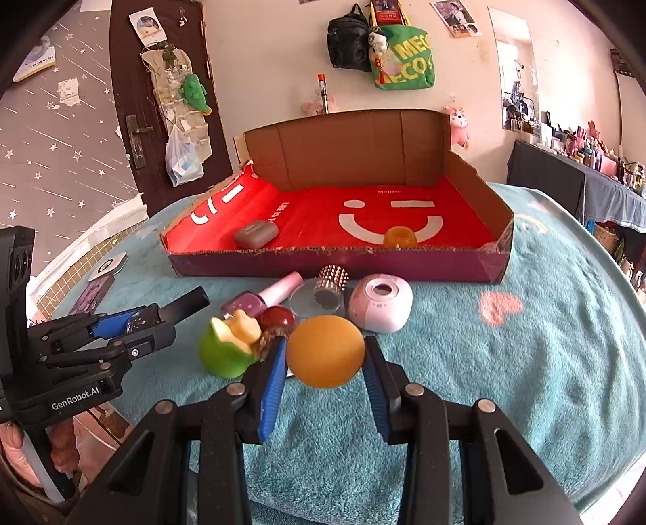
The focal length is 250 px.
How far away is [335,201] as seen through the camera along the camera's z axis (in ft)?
1.22

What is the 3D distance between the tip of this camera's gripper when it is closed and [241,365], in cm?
6.1

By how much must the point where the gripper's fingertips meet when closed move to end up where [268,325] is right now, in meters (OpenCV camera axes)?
(-0.040, -0.005, 0.040)

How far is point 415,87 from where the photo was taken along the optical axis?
0.91 meters

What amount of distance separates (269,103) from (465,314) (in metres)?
1.52

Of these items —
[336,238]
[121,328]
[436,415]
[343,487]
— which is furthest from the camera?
[336,238]

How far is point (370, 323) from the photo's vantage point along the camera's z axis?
0.548 ft

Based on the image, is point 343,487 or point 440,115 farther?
point 440,115

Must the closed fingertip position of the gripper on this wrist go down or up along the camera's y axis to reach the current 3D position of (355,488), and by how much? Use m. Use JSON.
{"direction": "down", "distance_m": 0.069}

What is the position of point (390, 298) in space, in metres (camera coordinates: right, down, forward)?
(0.047, 0.012, 0.170)

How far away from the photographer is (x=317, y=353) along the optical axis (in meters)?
0.11

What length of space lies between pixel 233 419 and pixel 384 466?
9.0 centimetres

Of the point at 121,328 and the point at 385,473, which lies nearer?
the point at 385,473

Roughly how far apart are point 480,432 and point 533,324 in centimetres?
15.7

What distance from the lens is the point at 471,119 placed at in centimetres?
99.9

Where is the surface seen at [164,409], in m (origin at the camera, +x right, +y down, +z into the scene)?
(-0.051, 0.041, 0.060)

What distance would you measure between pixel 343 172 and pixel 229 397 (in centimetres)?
40.7

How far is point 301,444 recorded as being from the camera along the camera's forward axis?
118mm

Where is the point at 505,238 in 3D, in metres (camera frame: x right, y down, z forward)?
(0.140, -0.032, 0.151)

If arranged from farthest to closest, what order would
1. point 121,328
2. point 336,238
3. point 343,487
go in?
point 336,238, point 121,328, point 343,487

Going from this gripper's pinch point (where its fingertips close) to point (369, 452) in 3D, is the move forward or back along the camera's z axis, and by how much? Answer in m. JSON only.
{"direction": "back", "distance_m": 0.021}

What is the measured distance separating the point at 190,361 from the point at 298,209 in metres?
0.26

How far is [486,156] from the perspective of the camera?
1110 mm

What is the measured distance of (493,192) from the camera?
177 mm

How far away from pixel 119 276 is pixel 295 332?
39.1 centimetres

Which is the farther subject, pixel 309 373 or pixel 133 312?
pixel 133 312

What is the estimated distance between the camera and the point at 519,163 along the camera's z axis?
3.230ft
